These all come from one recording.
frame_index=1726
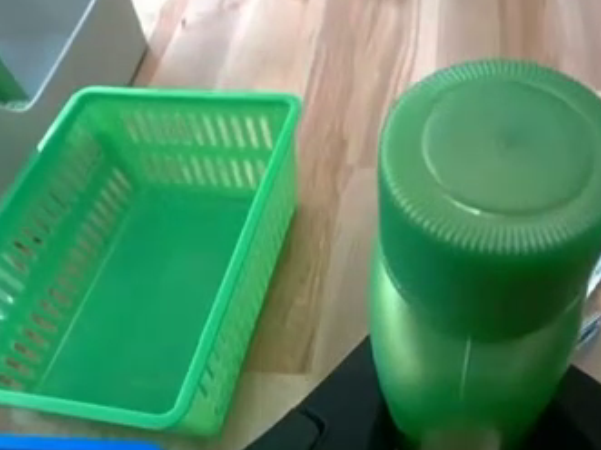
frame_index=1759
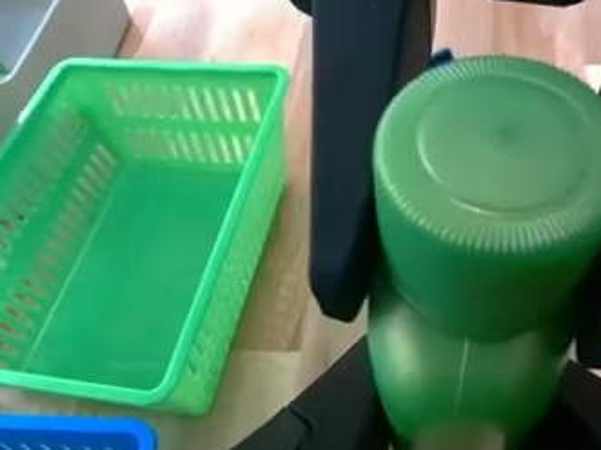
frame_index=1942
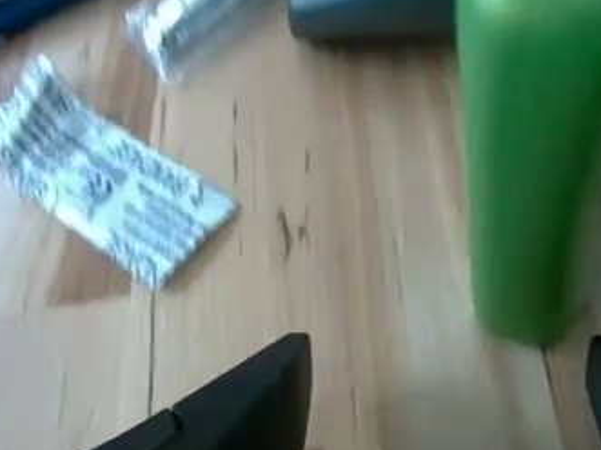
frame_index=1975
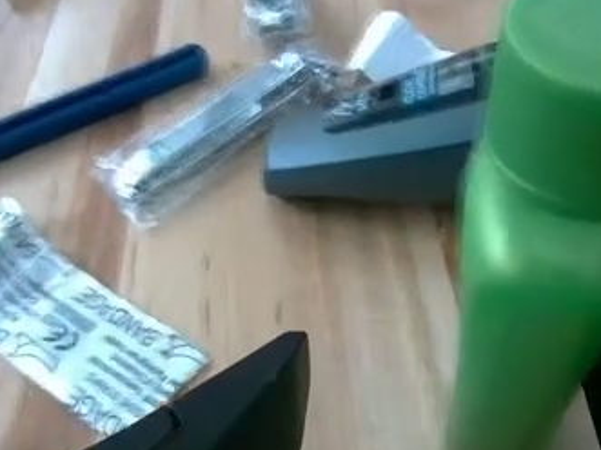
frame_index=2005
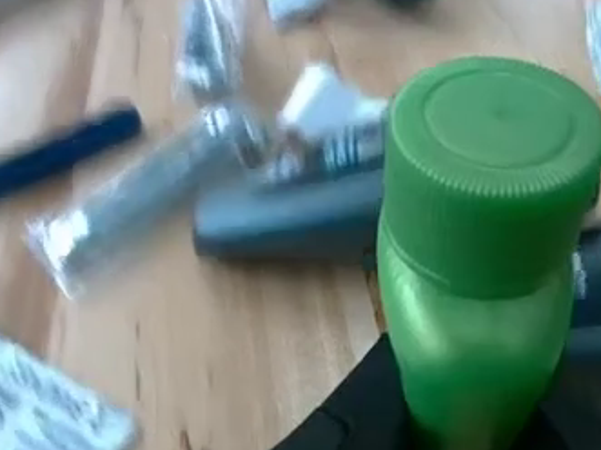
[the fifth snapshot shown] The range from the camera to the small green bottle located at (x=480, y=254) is 0.06 meters.
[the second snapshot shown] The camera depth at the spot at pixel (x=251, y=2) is 0.41 meters.
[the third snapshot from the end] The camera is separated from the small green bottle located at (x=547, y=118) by 0.06 meters.
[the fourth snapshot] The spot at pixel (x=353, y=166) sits 0.16 meters from the camera.
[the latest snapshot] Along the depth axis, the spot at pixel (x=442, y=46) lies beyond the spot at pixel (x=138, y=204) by 0.06 meters.
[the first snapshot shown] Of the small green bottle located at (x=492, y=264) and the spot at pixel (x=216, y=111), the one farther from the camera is the spot at pixel (x=216, y=111).
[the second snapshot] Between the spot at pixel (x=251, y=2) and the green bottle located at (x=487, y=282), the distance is 0.39 meters.
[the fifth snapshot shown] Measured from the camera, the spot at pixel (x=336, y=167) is 0.16 meters away.
